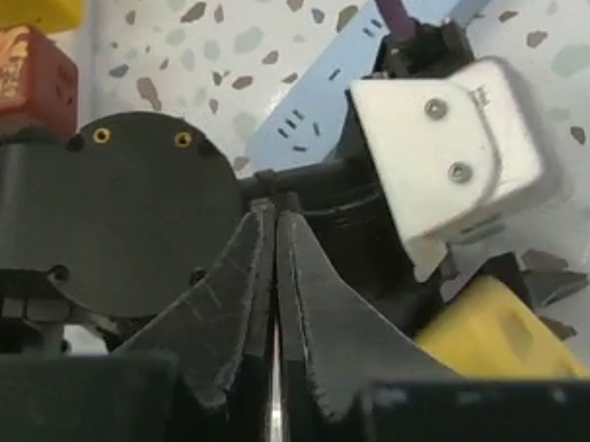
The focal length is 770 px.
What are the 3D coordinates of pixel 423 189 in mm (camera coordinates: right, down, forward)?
(35, -9, 209)

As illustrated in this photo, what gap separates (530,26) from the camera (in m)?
0.39

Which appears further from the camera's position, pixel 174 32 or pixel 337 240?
pixel 174 32

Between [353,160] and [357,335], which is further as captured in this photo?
[353,160]

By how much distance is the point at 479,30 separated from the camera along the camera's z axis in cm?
40.1

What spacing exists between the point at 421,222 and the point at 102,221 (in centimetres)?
8.5

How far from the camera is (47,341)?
0.842 ft

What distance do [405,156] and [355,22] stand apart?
210mm

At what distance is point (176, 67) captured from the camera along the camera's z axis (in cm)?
48.4

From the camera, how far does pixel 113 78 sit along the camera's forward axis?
505 mm

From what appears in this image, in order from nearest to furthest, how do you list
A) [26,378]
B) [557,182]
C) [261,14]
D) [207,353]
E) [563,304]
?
[26,378] → [207,353] → [557,182] → [563,304] → [261,14]

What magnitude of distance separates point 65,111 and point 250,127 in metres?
0.11

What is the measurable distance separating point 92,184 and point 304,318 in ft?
0.40

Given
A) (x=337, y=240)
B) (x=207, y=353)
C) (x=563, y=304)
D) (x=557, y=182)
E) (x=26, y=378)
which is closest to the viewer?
(x=26, y=378)

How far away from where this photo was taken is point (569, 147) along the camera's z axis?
37.0cm

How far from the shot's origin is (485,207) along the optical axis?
0.20 m

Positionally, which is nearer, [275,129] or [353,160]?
[353,160]

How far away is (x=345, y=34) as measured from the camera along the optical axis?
1.326 feet

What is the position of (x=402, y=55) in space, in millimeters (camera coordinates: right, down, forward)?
(30, -47, 215)

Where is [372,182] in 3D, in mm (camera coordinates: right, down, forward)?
(27, -14, 265)

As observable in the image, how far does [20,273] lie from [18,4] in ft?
1.02

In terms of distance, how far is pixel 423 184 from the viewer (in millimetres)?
209

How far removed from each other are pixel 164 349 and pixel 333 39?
1.126ft
